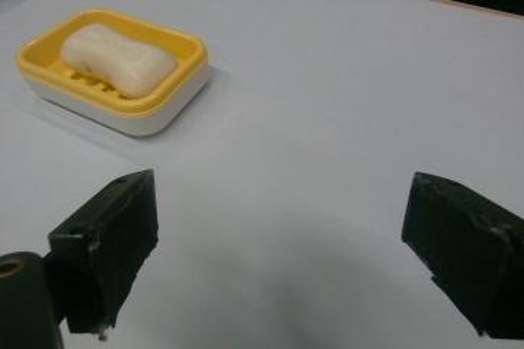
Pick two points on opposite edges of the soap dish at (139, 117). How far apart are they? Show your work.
True span: about 13.4 cm
Edge pixels: (31, 42), (193, 95)
Span in the image = sqrt((193 - 31)^2 + (95 - 42)^2) = 170 px
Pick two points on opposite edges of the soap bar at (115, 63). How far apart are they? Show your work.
True span: about 3.7 cm
Edge pixels: (106, 80), (129, 38)
Span in the image = sqrt((129 - 106)^2 + (80 - 38)^2) = 48 px
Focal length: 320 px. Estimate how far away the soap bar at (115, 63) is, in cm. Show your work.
Depth = focal length * true span / span in the image = 320 * 3.7 / 48 = 24.7 cm
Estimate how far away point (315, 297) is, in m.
0.172
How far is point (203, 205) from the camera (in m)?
0.204
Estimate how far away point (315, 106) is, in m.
0.259
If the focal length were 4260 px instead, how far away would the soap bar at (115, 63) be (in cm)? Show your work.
Depth = focal length * true span / span in the image = 4260 * 3.7 / 48 = 328.4 cm
